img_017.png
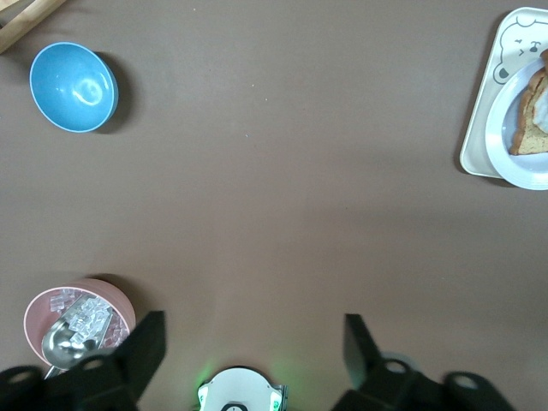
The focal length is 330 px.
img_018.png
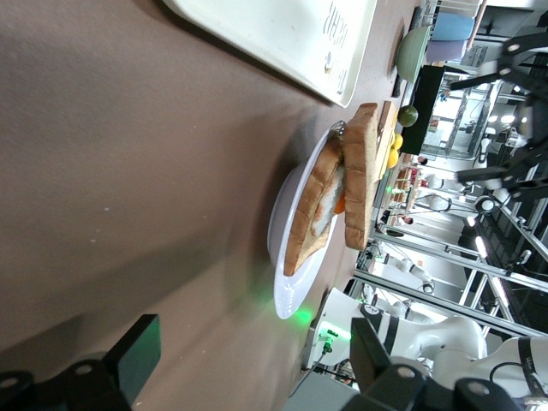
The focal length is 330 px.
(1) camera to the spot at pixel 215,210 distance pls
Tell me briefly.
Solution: Roughly 22.2 cm from the viewpoint.
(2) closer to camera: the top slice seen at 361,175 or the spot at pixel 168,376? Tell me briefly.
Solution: The spot at pixel 168,376, I think.
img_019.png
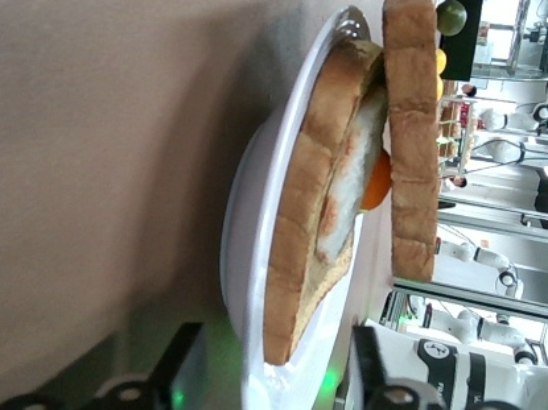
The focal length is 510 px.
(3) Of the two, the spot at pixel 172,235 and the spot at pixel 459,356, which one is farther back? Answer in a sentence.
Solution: That's the spot at pixel 459,356.
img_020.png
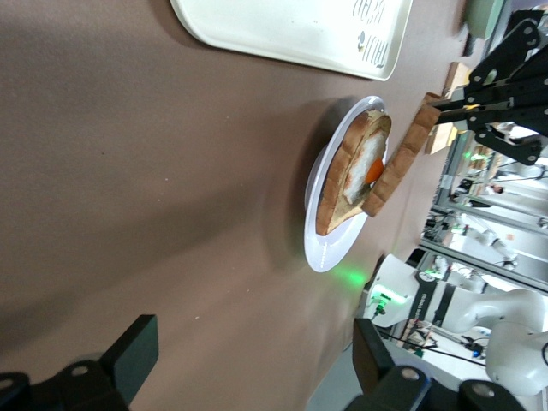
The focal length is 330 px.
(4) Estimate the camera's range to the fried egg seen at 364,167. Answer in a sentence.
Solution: It's 36.7 cm away.
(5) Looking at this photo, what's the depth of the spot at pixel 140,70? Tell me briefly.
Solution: Roughly 17.3 cm from the viewpoint.
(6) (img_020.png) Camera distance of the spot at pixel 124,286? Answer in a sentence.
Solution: Its depth is about 21.0 cm.
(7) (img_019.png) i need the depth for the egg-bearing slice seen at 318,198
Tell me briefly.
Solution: 20.3 cm.
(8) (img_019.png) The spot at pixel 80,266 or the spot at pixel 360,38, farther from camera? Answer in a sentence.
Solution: The farther one is the spot at pixel 360,38.
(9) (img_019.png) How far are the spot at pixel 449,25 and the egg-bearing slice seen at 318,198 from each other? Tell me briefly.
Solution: roughly 93.2 cm
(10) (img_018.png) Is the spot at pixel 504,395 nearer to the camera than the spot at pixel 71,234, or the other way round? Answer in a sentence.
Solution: The spot at pixel 504,395 is closer.
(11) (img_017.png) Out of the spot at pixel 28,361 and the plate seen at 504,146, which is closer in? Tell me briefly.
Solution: The plate seen at 504,146, it seems.
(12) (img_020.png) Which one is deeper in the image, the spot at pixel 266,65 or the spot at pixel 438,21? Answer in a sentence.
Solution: It would be the spot at pixel 438,21.
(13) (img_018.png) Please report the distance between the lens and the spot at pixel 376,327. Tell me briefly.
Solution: Roughly 79.0 cm from the viewpoint.
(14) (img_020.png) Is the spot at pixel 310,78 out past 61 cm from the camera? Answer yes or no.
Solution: no
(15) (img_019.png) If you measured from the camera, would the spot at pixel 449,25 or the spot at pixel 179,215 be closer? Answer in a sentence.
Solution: That would be the spot at pixel 179,215.
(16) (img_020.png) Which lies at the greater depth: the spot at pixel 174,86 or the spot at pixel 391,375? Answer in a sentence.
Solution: That would be the spot at pixel 174,86.
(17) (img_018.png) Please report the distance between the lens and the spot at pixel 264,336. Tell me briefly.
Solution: Somewhere near 42.6 cm.
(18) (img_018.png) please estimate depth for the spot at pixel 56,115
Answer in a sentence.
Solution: I'd estimate 10.8 cm.
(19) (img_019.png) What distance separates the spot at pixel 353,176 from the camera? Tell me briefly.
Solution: About 21.6 cm from the camera.
